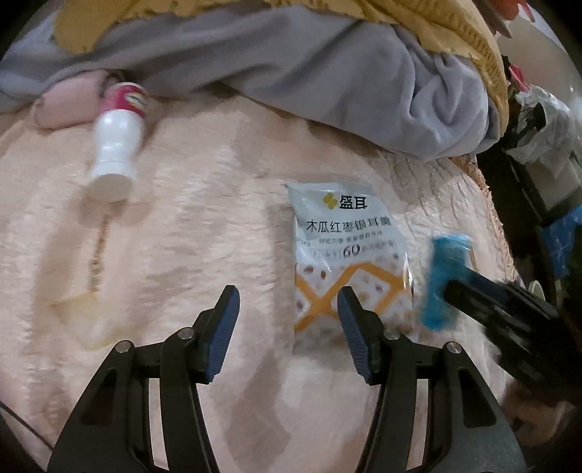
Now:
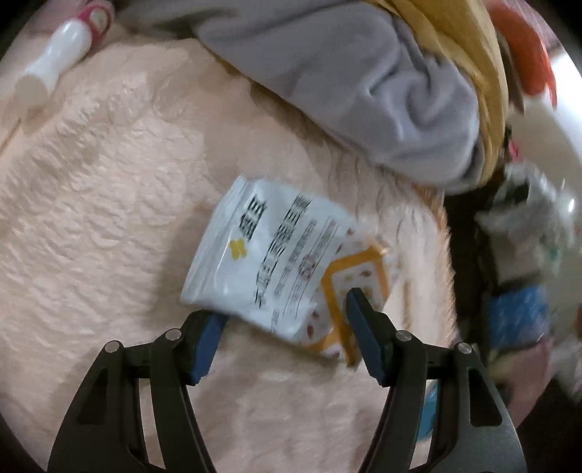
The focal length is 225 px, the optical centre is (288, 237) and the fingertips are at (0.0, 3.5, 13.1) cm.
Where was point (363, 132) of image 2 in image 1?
[414, 145]
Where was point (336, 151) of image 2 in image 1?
[389, 156]
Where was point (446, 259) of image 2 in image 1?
[492, 211]
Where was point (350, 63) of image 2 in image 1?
[383, 87]
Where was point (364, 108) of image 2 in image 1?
[411, 129]
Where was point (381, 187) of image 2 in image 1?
[430, 173]
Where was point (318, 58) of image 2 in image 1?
[356, 88]
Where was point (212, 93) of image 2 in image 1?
[282, 141]
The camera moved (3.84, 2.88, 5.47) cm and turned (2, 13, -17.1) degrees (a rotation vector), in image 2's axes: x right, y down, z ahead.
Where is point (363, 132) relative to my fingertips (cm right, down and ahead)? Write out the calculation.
In image 1: (414, 145)
Lens distortion: significant, but it mostly cancels in the depth
With the camera's turn undone = (414, 145) rotated by (-2, -13, 17.1) degrees = (371, 192)
Disparity in y = 192 − 132 = 60 px
Pixels from centre = 192 − 237 = -45 px
Depth = (focal length × move down − pixels from centre × move ahead) / disparity = (225 × 2.88 − (-45) × 5.47) / 60 = (648 − (-246.15)) / 60 = 894.15 / 60 = 14.9 cm
Right of the camera ≈ 5.7 cm
Down from the camera ≈ -7.9 cm
Offset = (right, down, depth) − fingertips = (5.7, -7.9, 14.9) − (0.0, 3.5, 13.1) = (5.7, -11.4, 1.8) cm
If I closed now, would that point be between the fingertips? no
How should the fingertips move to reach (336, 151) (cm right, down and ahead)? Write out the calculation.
In image 1: (389, 156)
Lens distortion: significant, but it mostly cancels in the depth
With the camera's turn undone = (389, 156) rotated by (-2, -13, 17.1) degrees = (348, 194)
Disparity in y = 194 − 151 = 43 px
Pixels from centre = 194 − 237 = -43 px
Depth = (focal length × move down − pixels from centre × move ahead) / disparity = (225 × 2.88 − (-43) × 5.47) / 43 = (648 − (-235.21)) / 43 = 883.21 / 43 = 20.5 cm
Right of the camera ≈ 4.7 cm
Down from the camera ≈ -8.4 cm
Offset = (right, down, depth) − fingertips = (4.7, -8.4, 20.5) − (0.0, 3.5, 13.1) = (4.7, -11.9, 7.4) cm
If I closed now, would that point be between the fingertips? no
